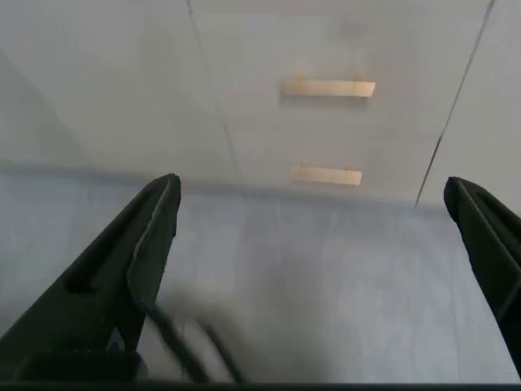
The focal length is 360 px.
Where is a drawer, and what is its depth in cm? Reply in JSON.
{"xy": [397, 43], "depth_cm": 47.8}
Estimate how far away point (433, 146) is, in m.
0.617
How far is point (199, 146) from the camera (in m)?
0.742
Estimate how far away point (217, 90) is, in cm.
60.6
